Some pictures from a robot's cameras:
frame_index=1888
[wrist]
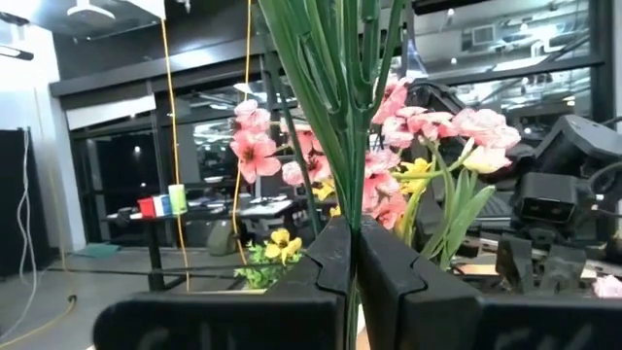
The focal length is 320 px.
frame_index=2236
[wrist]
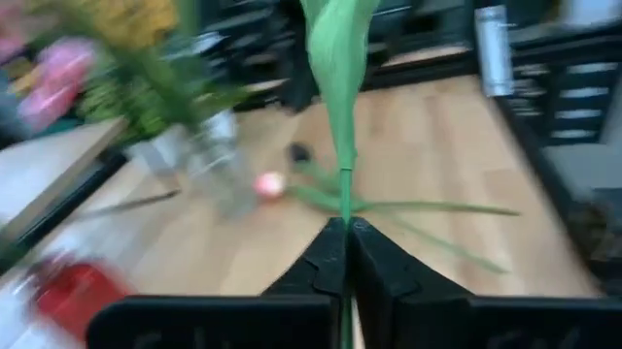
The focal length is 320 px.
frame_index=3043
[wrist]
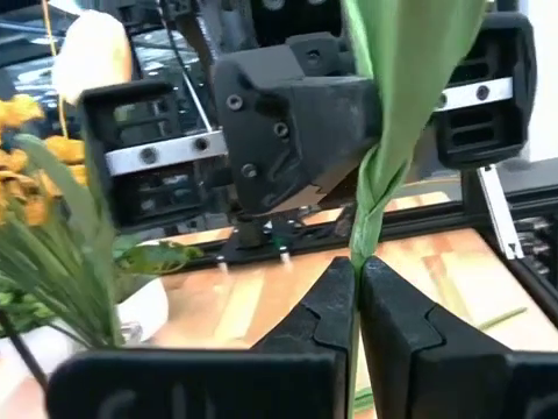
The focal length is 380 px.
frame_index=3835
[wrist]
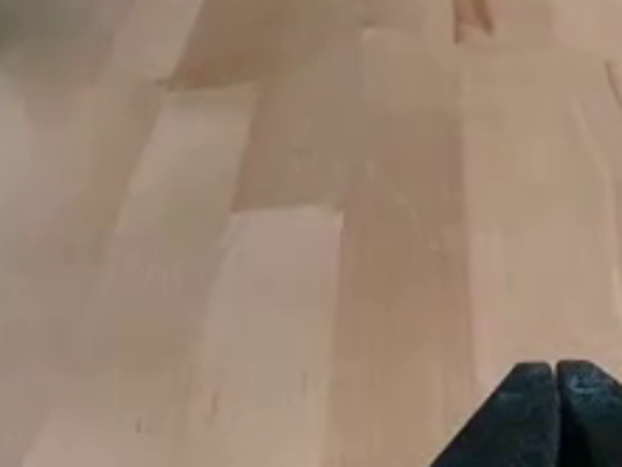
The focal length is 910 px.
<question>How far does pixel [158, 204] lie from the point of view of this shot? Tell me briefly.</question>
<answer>Somewhere near 0.39 meters.</answer>
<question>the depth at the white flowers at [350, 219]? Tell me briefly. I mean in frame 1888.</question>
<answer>Around 0.10 meters.</answer>
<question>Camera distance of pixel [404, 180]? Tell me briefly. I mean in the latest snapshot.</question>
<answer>0.37 meters, roughly.</answer>
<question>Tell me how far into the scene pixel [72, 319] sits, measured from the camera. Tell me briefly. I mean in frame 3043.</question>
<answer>Maybe 0.27 meters.</answer>
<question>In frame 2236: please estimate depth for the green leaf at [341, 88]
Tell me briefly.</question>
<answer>That's 0.11 meters.</answer>
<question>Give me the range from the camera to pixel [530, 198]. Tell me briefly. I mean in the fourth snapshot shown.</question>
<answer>Depth: 0.34 meters.</answer>
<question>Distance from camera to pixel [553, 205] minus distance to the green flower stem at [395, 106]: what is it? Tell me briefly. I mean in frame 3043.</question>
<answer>0.46 meters more distance.</answer>
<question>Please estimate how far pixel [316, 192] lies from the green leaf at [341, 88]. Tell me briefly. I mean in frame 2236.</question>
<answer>~0.30 meters</answer>
